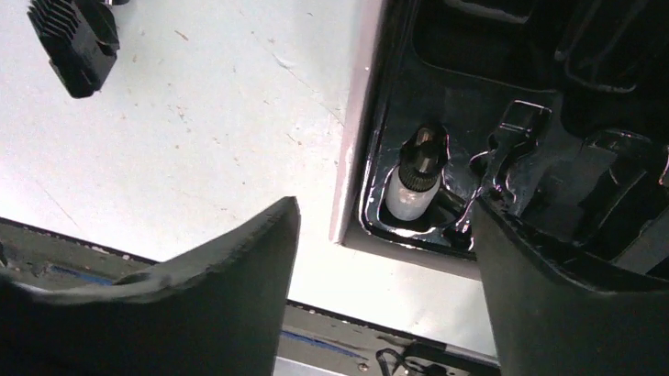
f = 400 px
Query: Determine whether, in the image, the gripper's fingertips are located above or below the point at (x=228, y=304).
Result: Above.
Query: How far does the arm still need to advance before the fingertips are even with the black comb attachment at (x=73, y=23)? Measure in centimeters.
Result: Roughly 9.9 cm.
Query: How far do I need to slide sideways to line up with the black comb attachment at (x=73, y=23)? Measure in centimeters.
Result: 16.0 cm to the left.
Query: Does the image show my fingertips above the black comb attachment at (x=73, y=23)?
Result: No.
